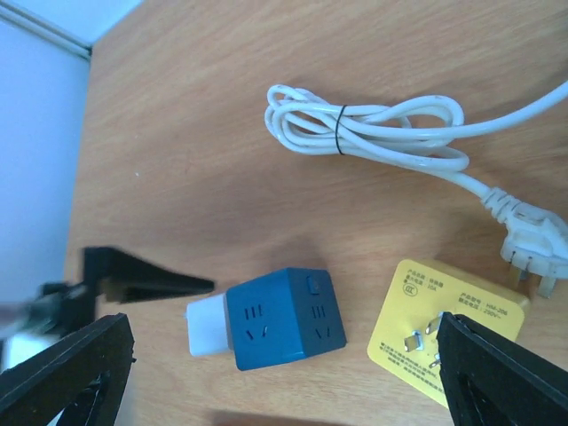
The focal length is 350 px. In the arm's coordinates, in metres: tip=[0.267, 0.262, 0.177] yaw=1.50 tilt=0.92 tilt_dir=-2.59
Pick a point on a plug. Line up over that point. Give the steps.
Plug: pixel (535, 244)
Spot straight below the gripper: (412, 318)
Gap right in the picture ≈ 0.056 m
Gap up in the picture ≈ 0.036 m
Picture right, in the arm's axes = (cos(yaw), sin(yaw)) = (cos(1.50), sin(1.50)) = (0.071, 0.997)
Picture up, in the arm's axes = (-sin(yaw), cos(yaw)) = (-0.997, 0.071)
Move = gap right × picture right + gap up × picture up = 0.056 × (0.071, 0.997) + 0.036 × (-0.997, 0.071) = (-0.032, 0.058) m
Goal = tip + move = (0.267, 0.262) + (-0.032, 0.058) = (0.235, 0.320) m
Distance to move = √((-0.032)² + 0.058²) = 0.066 m
Lined up to begin with (within 0.02 m)? 0.066 ≥ 0.02, so no
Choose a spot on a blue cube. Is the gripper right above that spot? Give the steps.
Blue cube: pixel (285, 319)
Spot straight below the gripper: (412, 318)
Gap right in the picture ≈ -0.081 m
Gap up in the picture ≈ -0.004 m
Picture right, in the arm's axes = (cos(yaw), sin(yaw)) = (cos(1.50), sin(1.50)) = (0.071, 0.997)
Picture up, in the arm's axes = (-sin(yaw), cos(yaw)) = (-0.997, 0.071)
Move = gap right × picture right + gap up × picture up = -0.081 × (0.071, 0.997) + (-0.004) × (-0.997, 0.071) = (-0.002, -0.081) m
Goal = tip + move = (0.267, 0.262) + (-0.002, -0.081) = (0.265, 0.181) m
Distance to move = √((-0.002)² + (-0.081)²) = 0.081 m
Lined up (within 0.02 m)? 0.081 ≥ 0.02, so no
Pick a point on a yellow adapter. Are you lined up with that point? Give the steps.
Yellow adapter: pixel (427, 287)
Spot straight below the gripper: (412, 318)
Gap right in the picture ≈ 0.009 m
Gap up in the picture ≈ 0.015 m
Picture right, in the arm's axes = (cos(yaw), sin(yaw)) = (cos(1.50), sin(1.50)) = (0.071, 0.997)
Picture up, in the arm's axes = (-sin(yaw), cos(yaw)) = (-0.997, 0.071)
Move = gap right × picture right + gap up × picture up = 0.009 × (0.071, 0.997) + 0.015 × (-0.997, 0.071) = (-0.014, 0.010) m
Goal = tip + move = (0.267, 0.262) + (-0.014, 0.010) = (0.253, 0.272) m
Distance to move = √((-0.014)² + 0.010²) = 0.017 m
Lined up (within 0.02 m)? 0.017 < 0.02, so yes
